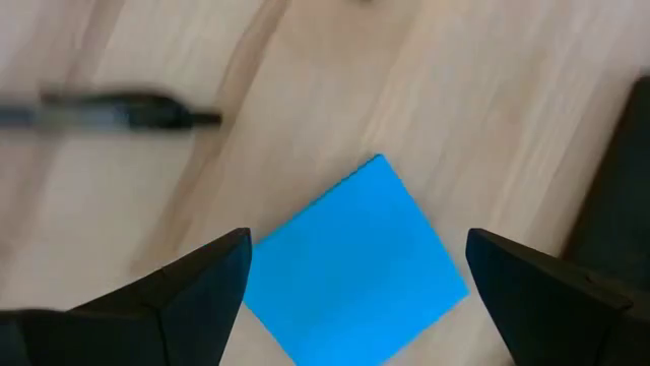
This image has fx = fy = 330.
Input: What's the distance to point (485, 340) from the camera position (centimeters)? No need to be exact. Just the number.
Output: 16
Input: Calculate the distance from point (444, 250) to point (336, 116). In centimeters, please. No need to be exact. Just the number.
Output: 7
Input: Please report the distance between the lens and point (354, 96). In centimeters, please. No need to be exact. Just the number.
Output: 13
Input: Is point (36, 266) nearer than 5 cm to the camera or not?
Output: No.
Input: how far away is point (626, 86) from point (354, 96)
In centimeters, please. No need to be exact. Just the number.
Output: 14
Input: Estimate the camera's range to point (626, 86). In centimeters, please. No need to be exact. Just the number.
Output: 16
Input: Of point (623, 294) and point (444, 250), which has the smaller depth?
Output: point (623, 294)
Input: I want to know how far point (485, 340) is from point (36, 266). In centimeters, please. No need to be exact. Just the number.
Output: 19
